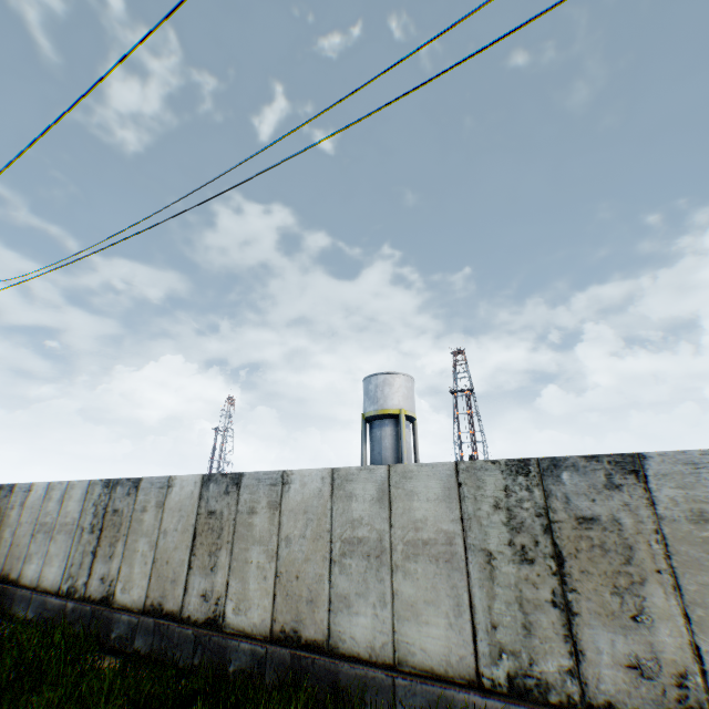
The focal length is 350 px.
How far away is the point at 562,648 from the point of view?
14.9ft

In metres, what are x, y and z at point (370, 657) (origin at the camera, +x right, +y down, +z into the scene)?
(0.25, 4.73, 5.53)

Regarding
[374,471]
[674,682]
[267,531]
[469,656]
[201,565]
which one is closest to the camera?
[674,682]

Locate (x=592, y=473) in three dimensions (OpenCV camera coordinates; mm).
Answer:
(3367, 1688, 5023)

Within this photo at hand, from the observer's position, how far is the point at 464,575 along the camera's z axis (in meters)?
5.32

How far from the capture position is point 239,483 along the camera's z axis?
7980 mm

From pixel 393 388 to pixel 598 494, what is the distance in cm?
2192

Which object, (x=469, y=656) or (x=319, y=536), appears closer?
(x=469, y=656)

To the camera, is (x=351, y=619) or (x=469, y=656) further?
(x=351, y=619)

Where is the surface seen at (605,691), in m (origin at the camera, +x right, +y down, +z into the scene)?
(2.99, 4.03, 4.23)

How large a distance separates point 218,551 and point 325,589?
276 centimetres

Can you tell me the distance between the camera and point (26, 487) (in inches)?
490

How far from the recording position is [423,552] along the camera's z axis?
18.7 ft

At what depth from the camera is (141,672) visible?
6.74m

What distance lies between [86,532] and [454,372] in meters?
74.6

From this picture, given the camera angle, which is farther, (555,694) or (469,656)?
(469,656)

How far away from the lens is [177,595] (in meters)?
7.70

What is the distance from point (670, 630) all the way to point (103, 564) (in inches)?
456

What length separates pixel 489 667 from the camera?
15.8 feet

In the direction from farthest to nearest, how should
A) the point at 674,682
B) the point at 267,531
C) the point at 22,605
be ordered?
the point at 22,605, the point at 267,531, the point at 674,682

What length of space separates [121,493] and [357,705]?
8.11m

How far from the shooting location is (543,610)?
4.75 m

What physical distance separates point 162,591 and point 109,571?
218cm
